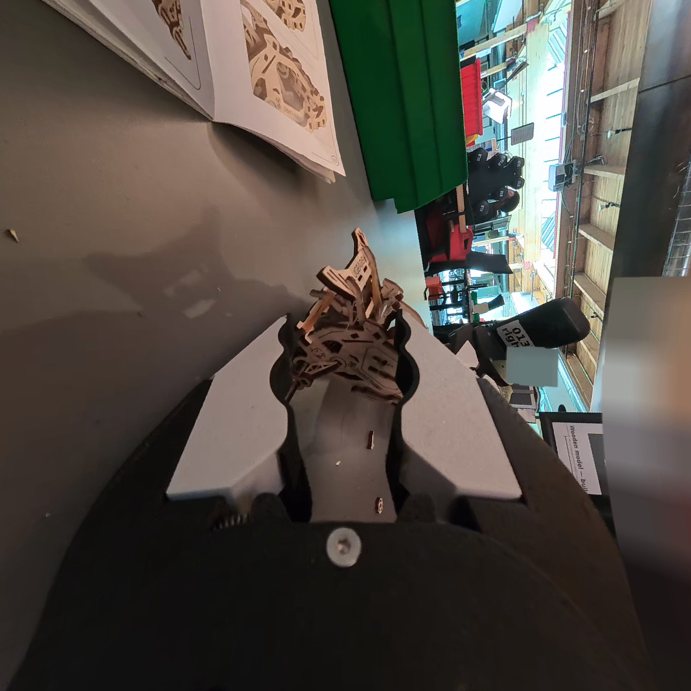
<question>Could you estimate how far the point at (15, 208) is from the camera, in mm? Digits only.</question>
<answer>70</answer>
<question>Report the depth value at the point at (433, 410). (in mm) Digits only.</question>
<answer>80</answer>
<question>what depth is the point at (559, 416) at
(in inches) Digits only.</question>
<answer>28.2</answer>
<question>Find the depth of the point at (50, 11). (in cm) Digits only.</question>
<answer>7.9</answer>
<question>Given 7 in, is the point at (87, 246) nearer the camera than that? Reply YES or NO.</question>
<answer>YES</answer>
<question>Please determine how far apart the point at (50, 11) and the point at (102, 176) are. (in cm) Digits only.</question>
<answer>4.2</answer>
